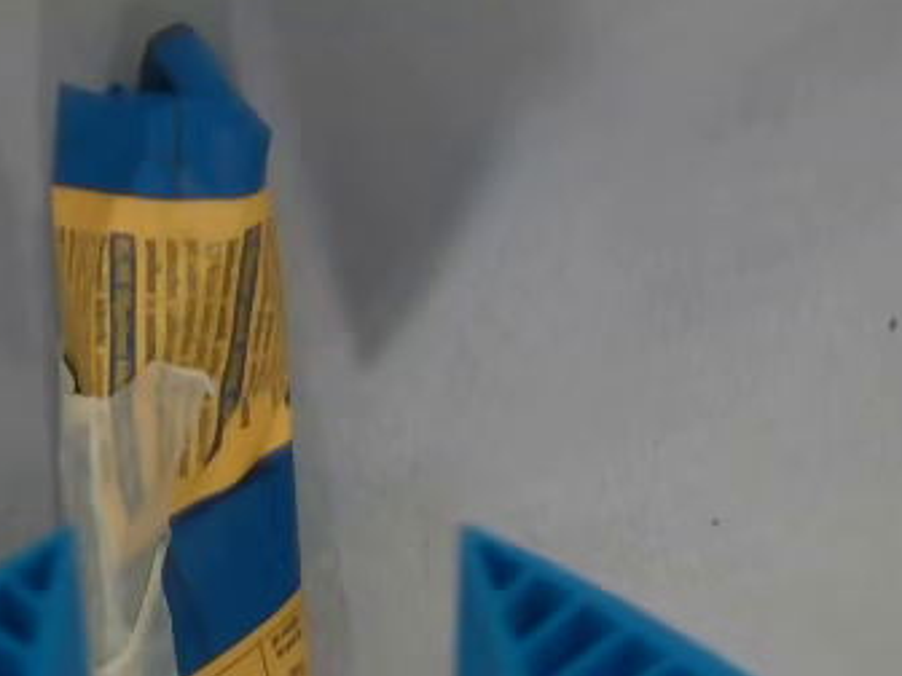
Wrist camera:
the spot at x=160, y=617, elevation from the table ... 33 millimetres
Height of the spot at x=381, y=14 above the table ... 0 millimetres
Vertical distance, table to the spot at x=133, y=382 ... 34 millimetres
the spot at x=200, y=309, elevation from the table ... 33 millimetres
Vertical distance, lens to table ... 233 millimetres
